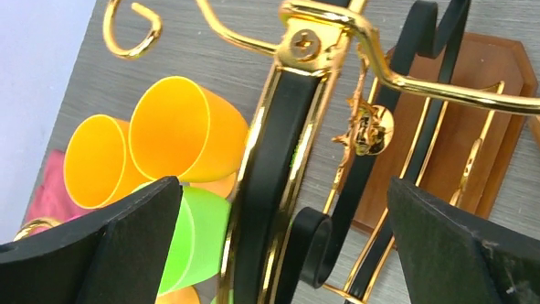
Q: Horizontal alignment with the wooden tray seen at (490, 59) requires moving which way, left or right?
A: right
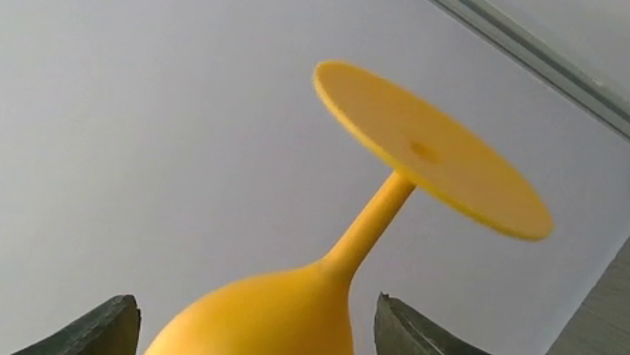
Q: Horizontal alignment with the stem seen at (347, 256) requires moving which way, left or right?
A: right
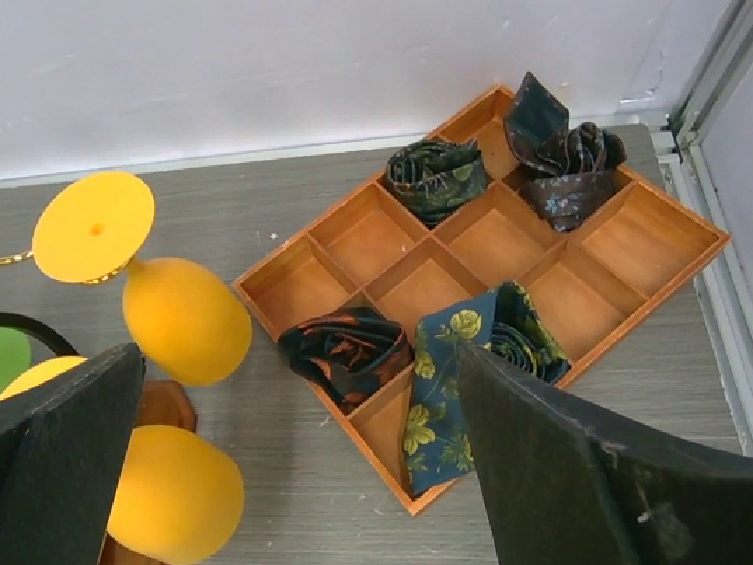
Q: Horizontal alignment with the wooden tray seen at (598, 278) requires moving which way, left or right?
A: right
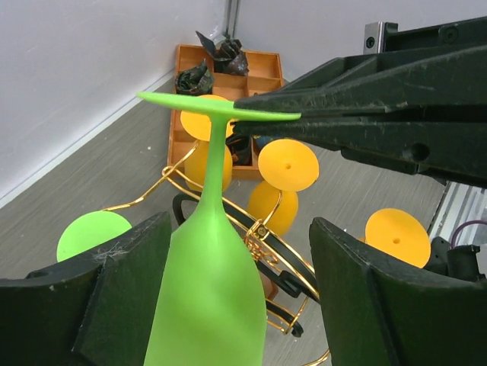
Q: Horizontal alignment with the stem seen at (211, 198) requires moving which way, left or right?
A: left
